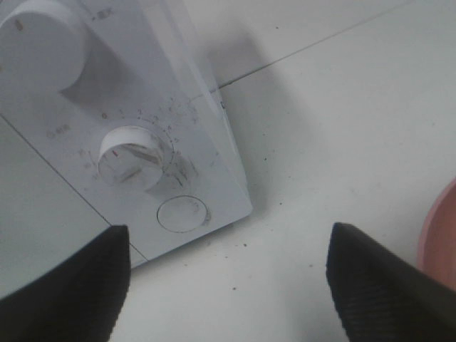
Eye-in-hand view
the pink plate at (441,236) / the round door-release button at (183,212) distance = 16 centimetres
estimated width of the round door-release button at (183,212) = 4 centimetres
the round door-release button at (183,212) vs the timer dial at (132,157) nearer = the timer dial
